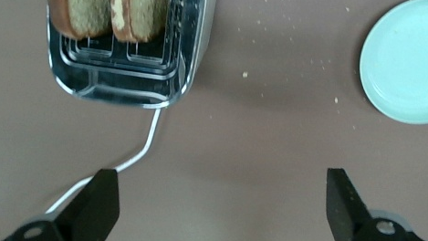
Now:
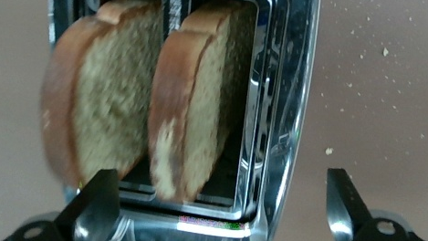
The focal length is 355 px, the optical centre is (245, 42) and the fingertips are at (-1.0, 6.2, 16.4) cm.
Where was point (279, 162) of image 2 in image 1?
[190, 27]
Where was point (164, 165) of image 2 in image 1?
[118, 2]
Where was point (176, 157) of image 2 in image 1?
out of view
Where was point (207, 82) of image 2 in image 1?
out of view
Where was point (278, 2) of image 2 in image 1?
out of view
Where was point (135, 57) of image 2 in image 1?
out of view
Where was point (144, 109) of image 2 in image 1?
out of view
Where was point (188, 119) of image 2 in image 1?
out of view
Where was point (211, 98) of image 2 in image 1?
out of view
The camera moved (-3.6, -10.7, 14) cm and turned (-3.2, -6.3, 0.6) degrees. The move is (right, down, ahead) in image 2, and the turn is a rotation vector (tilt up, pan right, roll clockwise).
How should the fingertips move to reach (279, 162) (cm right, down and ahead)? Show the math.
In image 1: (190, 27)
Lens distortion: small
Corrected for the turn = (190, 27) rotated by (3.2, 6.3, -0.6) degrees = (229, 8)
Parallax in y = 8 - 162 = -154 px
Pixels from centre = 8 - 42 = -34 px
Depth = (focal length * move down - pixels from centre * move ahead) / parallax = (355 * (-10.7) - (-34) * 14) / (-154) = (-3798.5 - (-476)) / (-154) = -3322.5 / (-154) = 21.6 cm
Right of the camera = (x - centre x) * depth / focal length = (279 - 245) * 21.6 / 355 = 2.1 cm
Down from the camera = (y - centre y) * depth / focal length = (162 - 42) * 21.6 / 355 = 7.3 cm
Offset = (right, down, depth) - fingertips = (2.1, 7.3, 21.6) - (-1.0, 6.2, 16.4) = (3.1, 1.1, 5.2) cm
Between the fingers? no
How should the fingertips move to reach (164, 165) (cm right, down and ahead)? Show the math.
In image 1: (118, 2)
Lens distortion: small
Corrected for the turn = (118, 2) rotated by (3.2, 6.3, -0.6) degrees = (159, -16)
Parallax in y = -16 - 165 = -181 px
Pixels from centre = -16 - 42 = -58 px
Depth = (focal length * move down - pixels from centre * move ahead) / parallax = (355 * (-10.7) - (-58) * 14) / (-181) = (-3798.5 - (-812)) / (-181) = -2986.5 / (-181) = 16.5 cm
Right of the camera = (x - centre x) * depth / focal length = (164 - 245) * 16.5 / 355 = -3.8 cm
Down from the camera = (y - centre y) * depth / focal length = (165 - 42) * 16.5 / 355 = 5.7 cm
Offset = (right, down, depth) - fingertips = (-3.8, 5.7, 16.5) - (-1.0, 6.2, 16.4) = (-2.8, -0.5, 0.1) cm
Between the fingers? maybe
